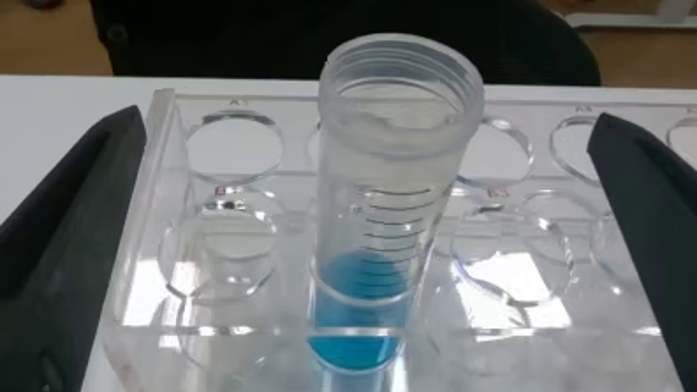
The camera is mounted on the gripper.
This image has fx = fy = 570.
Pixel 294,312 has a depth from the camera of 20.0 cm.
Subtracting the depth of pixel 692,122 from that of pixel 139,53 gives 37.6 cm.
The Euclidean distance from pixel 139,53 to pixel 294,312 measures 45.0 cm.
Of pixel 303,90 and pixel 335,18, the camera is farther from pixel 335,18.
